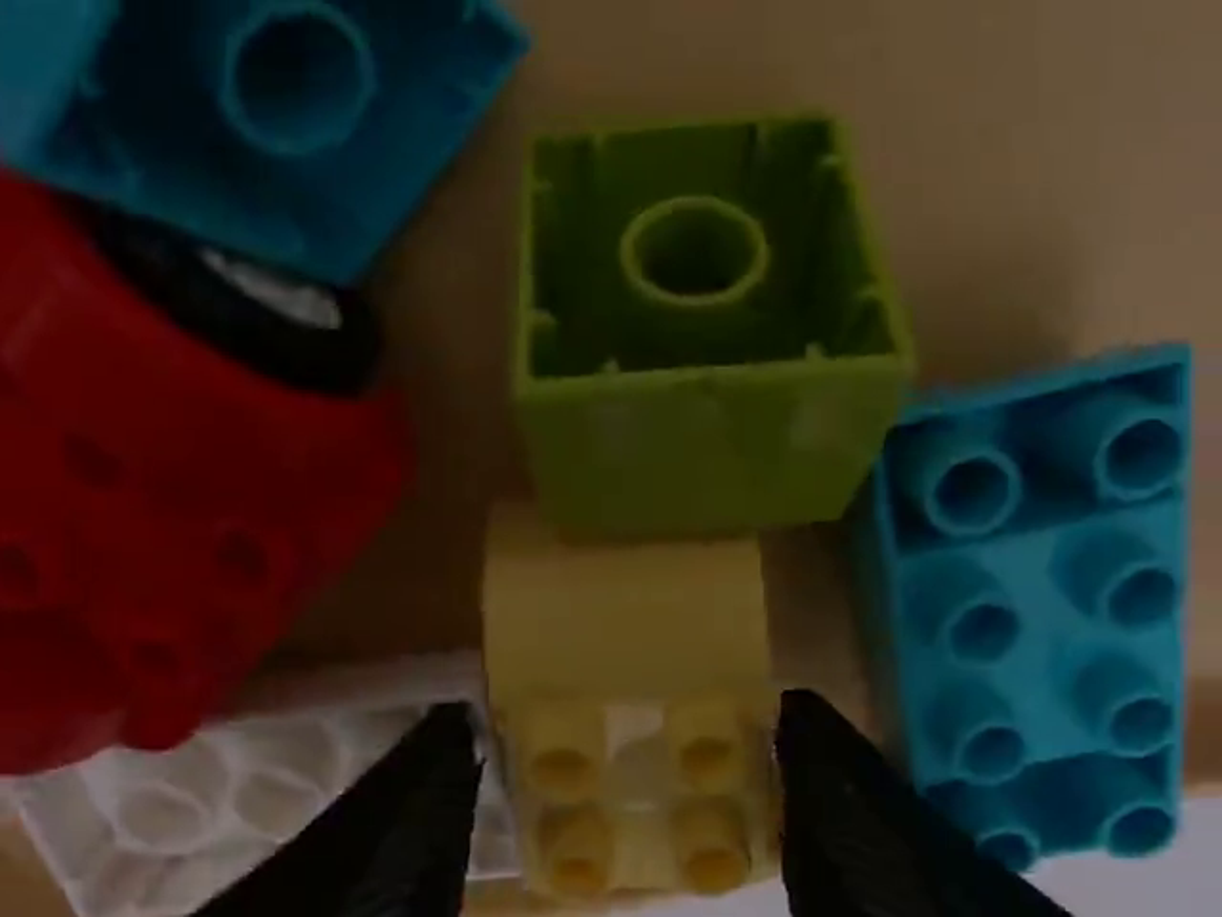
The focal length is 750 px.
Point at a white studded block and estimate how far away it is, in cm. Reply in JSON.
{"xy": [249, 784], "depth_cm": 9.6}
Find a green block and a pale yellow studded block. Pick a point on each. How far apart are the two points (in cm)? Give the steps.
Green block: at (707, 428), depth ≈ 6.4 cm
Pale yellow studded block: at (638, 765), depth ≈ 8.8 cm
Offset in the image plane ≈ 3.9 cm
Depth offset = 8.8 - 6.4 = 2.4 cm
Distance = sqrt(offset in the image plane^2 + depth offset^2) = sqrt(3.9^2 + 2.4^2) = 4.6 cm
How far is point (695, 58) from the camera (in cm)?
7.9
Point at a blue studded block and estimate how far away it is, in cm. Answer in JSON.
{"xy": [1047, 621], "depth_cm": 8.1}
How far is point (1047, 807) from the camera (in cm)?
8.9
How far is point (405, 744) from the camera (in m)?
0.077
